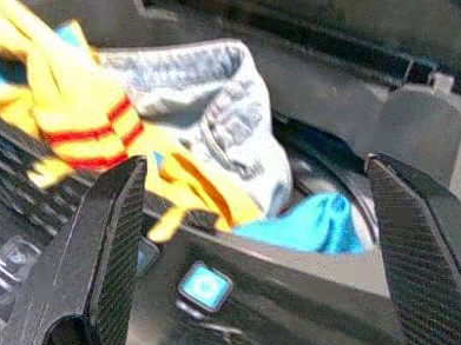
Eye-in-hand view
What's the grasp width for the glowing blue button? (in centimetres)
1.9 centimetres
